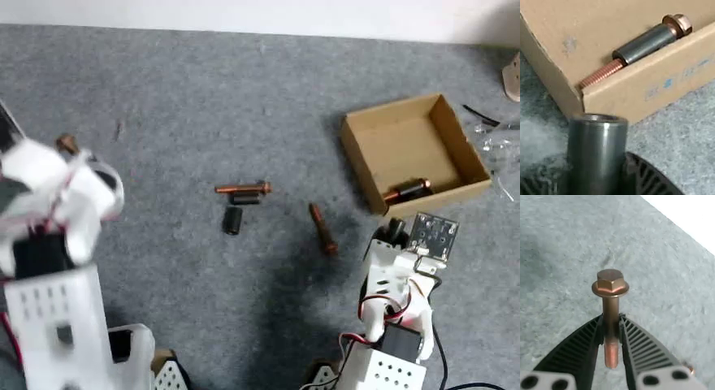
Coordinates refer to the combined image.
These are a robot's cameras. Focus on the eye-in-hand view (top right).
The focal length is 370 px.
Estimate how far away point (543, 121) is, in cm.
20.0
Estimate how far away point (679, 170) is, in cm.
18.4
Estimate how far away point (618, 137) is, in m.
0.122
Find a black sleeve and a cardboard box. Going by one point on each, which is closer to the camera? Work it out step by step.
Black sleeve: pixel (593, 170), depth ≈ 11.9 cm
Cardboard box: pixel (541, 52), depth ≈ 17.2 cm
Depths: 11.9 < 17.2
Answer: black sleeve
